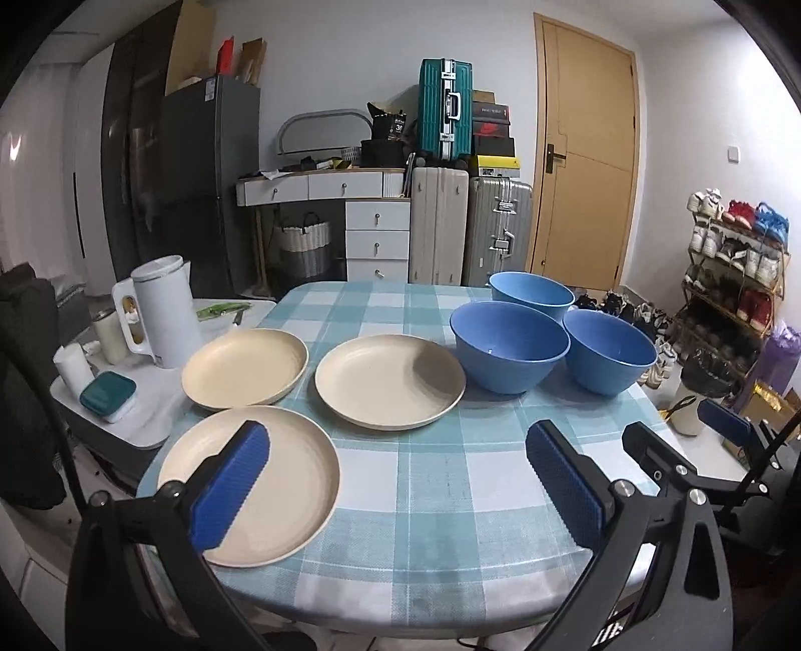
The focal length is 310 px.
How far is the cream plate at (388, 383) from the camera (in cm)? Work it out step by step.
Real span: about 19.8 cm
Edge pixels: (315, 382), (465, 382)
Apparent span = 465 - 315 = 150 px
Distance from the camera = focal length * real span / apparent span = 310 * 19.8 / 150 = 40.9 cm
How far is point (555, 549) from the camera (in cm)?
20.4
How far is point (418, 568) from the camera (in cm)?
20.2
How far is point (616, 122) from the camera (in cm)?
150.8
